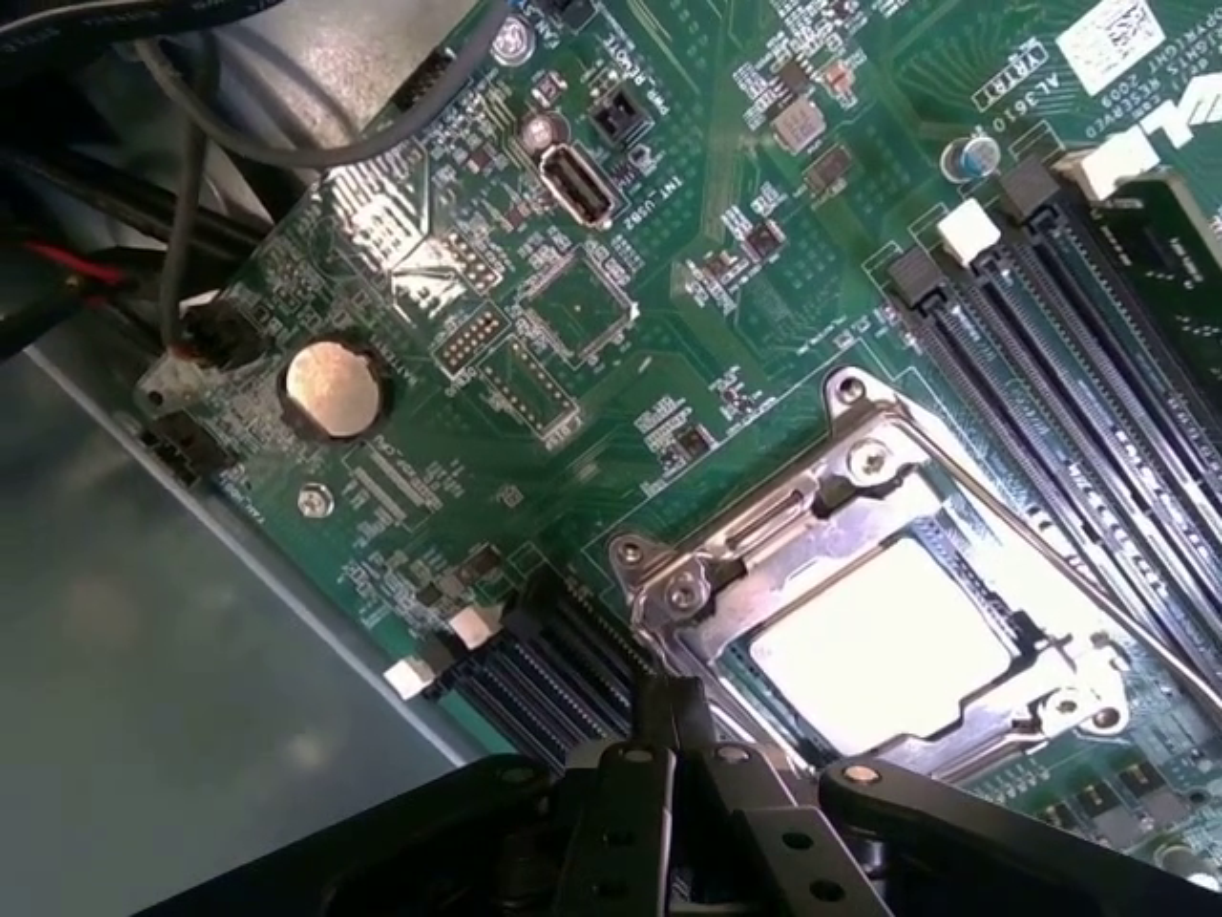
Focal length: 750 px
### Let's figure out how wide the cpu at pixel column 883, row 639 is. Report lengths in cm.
4.2

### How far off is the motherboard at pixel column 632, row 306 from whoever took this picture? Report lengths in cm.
14.5

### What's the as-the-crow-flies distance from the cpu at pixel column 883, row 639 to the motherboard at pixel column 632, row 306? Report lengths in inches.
3.3

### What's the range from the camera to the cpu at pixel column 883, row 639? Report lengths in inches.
6.1

